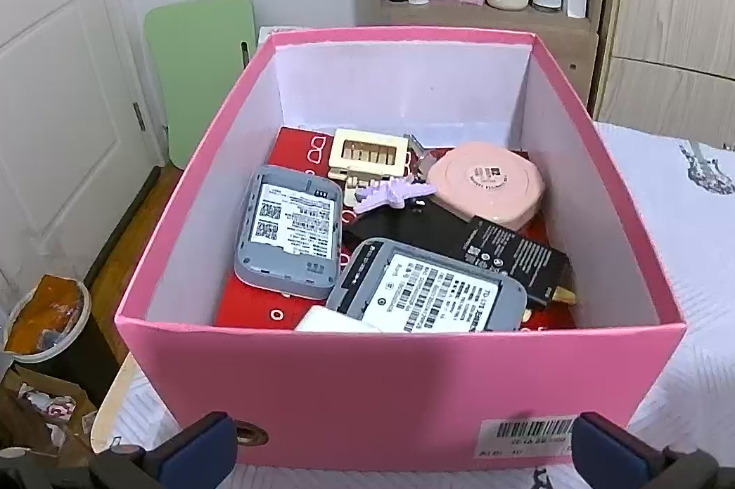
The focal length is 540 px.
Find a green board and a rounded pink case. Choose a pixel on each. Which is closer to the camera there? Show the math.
Green board: at (202, 43), depth ≈ 136.6 cm
Rounded pink case: at (480, 179), depth ≈ 35.0 cm
Depths: 35.0 < 136.6
Answer: rounded pink case
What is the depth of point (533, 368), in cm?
18.1
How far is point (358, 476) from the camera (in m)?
0.247
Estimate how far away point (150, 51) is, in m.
1.388
